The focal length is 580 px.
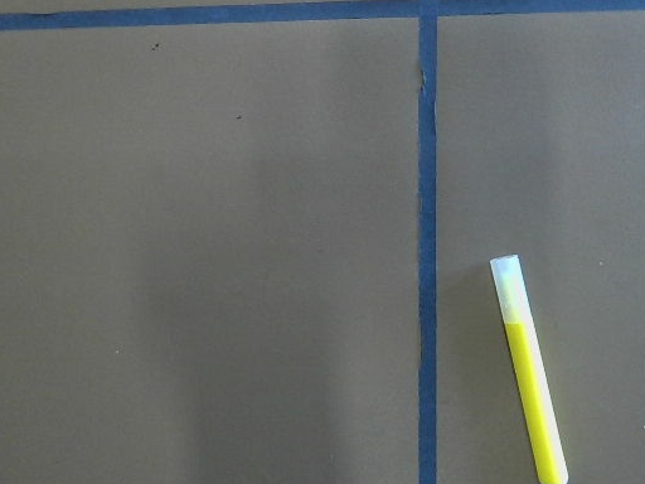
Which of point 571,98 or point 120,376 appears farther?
point 120,376

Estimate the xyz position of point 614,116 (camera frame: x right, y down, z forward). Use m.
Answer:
(0.164, -0.070, 0.319)

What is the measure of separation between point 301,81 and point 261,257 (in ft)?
0.347

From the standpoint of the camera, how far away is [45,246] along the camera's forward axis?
0.360m

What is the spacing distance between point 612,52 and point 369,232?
170 mm

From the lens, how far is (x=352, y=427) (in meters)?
0.343

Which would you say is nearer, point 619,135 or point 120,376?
point 619,135

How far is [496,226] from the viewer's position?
329mm

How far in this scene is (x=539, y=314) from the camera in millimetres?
328

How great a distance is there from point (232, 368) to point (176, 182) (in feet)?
0.378

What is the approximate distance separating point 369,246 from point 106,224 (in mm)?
158

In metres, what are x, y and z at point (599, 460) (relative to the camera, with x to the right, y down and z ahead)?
(0.157, 0.125, 0.327)

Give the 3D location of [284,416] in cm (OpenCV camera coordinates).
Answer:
(-2.3, 10.3, 34.7)

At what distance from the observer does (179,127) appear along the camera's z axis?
0.348 meters

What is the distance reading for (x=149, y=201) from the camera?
352 mm

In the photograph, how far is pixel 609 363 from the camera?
1.063 ft

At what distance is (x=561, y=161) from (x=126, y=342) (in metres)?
0.275

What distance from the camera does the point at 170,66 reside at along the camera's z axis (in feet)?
1.137

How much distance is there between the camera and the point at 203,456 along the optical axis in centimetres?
35.4

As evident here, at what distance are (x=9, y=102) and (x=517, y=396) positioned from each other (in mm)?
348
